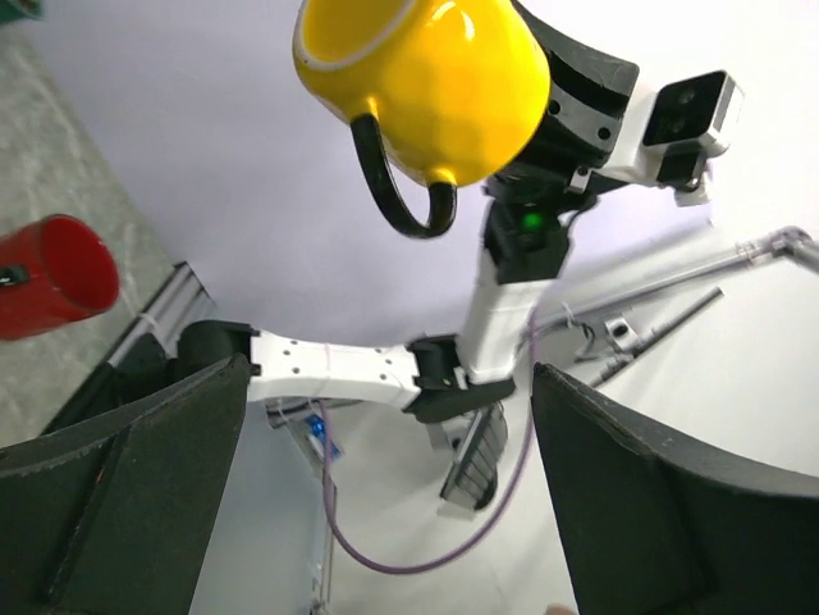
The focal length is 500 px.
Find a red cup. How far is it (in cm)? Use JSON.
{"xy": [35, 281], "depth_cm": 37.3}
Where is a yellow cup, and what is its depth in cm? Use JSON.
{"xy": [439, 83], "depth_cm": 19.4}
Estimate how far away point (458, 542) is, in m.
1.250
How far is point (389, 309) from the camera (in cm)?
84.6
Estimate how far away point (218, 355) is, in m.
0.486
